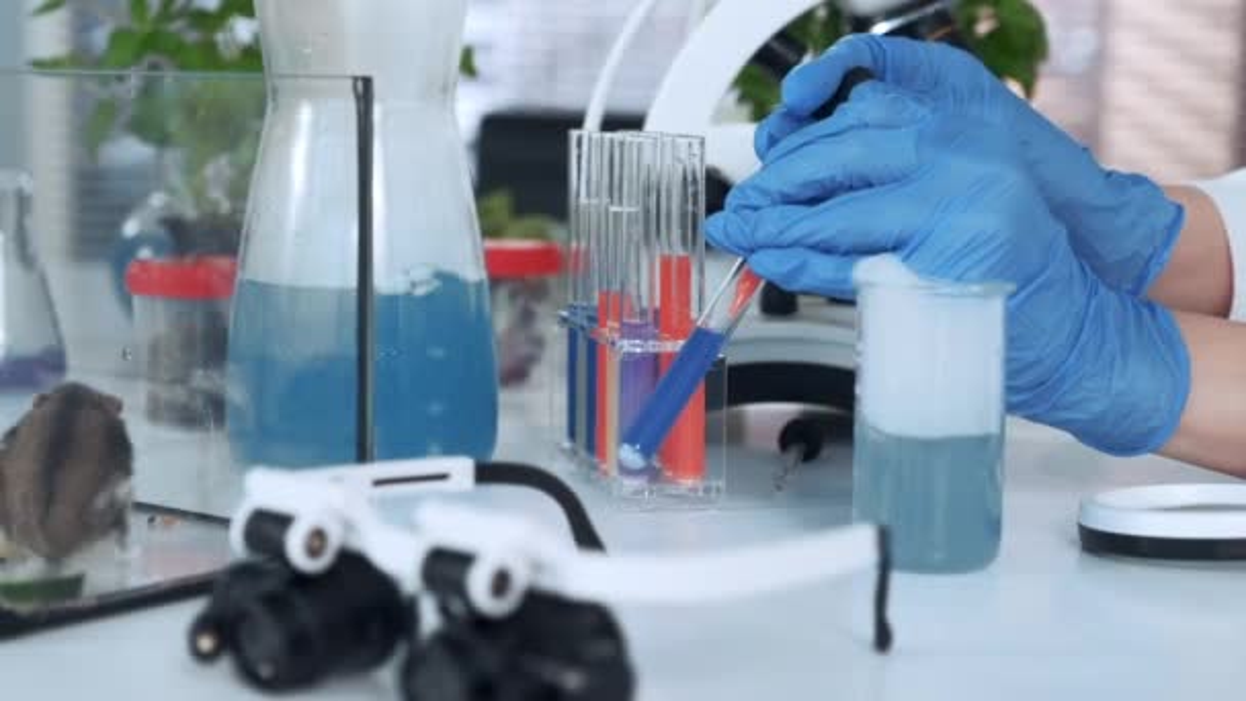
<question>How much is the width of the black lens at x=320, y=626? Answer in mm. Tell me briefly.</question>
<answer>Something like 32 mm.</answer>
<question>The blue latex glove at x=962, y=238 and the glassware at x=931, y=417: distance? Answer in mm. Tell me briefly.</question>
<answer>Roughly 91 mm.</answer>
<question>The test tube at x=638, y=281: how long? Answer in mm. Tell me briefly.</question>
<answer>148 mm or so.</answer>
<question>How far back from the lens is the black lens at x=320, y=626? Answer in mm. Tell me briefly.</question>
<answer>It's about 740 mm away.</answer>
